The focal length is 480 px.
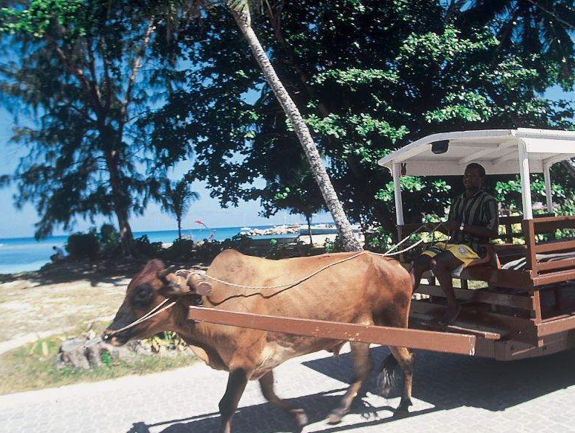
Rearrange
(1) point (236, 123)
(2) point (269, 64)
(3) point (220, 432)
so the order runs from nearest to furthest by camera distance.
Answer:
1. (3) point (220, 432)
2. (2) point (269, 64)
3. (1) point (236, 123)

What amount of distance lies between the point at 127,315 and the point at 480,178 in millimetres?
3941

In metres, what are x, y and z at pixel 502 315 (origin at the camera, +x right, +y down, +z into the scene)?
(2.16, 0.99, 4.86)

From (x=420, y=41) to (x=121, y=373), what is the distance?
9.31 meters

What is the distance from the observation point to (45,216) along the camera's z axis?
17.4 meters

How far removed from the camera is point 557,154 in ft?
20.9

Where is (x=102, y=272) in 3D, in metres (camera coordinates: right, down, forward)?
(-6.41, 1.94, 16.29)

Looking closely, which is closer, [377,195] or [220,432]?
[220,432]

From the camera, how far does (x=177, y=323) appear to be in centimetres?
416

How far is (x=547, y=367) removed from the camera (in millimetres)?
6022

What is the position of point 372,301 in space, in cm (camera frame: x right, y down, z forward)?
(84, 84, 475)

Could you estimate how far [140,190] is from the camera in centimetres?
1869

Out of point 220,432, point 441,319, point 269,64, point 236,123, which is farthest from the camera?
point 236,123

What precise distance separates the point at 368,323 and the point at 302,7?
34.0 feet

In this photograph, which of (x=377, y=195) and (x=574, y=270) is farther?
(x=377, y=195)

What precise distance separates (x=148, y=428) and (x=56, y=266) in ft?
51.1

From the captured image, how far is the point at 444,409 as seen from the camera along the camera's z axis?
4.84 m

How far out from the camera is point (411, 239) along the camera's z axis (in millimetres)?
7345

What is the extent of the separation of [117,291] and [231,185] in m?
4.24

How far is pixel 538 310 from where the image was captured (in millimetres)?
4505

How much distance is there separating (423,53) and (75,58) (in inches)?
509

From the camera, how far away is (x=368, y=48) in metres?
12.3

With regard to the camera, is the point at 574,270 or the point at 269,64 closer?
the point at 574,270
